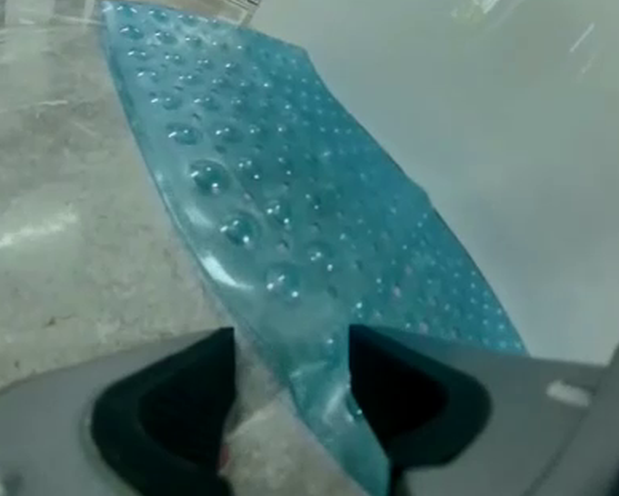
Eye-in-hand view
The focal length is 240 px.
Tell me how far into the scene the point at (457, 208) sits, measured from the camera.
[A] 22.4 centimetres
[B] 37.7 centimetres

[B] 37.7 centimetres

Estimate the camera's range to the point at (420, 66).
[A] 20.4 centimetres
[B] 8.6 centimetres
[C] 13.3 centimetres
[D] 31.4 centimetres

[D] 31.4 centimetres

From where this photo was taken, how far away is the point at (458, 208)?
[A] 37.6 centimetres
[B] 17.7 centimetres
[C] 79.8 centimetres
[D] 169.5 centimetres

[A] 37.6 centimetres

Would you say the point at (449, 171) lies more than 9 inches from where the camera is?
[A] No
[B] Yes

[B] Yes

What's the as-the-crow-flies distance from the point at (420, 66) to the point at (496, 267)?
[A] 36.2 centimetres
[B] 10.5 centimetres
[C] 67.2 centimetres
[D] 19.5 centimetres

[A] 36.2 centimetres

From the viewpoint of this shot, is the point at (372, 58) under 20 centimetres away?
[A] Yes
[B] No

[B] No

